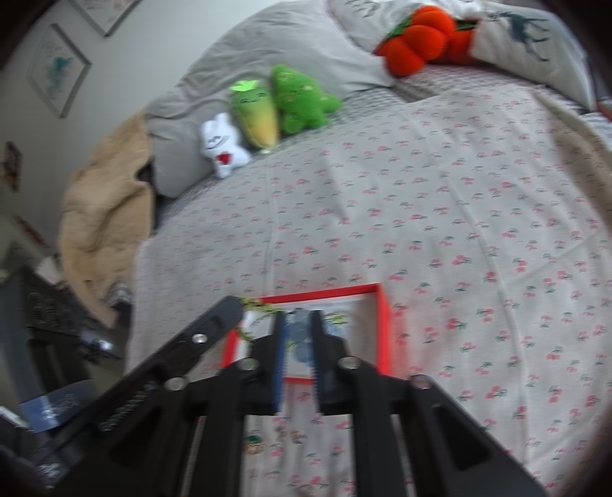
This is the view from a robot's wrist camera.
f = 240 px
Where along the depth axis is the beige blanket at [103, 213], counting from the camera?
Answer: 715 millimeters
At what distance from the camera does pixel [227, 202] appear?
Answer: 495 millimeters
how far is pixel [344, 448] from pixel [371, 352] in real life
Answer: 111 millimeters
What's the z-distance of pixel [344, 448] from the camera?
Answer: 178 millimeters
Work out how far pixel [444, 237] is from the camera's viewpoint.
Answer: 242 millimeters
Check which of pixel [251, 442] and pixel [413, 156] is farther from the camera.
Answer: pixel [413, 156]
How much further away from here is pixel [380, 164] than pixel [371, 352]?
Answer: 152 millimeters
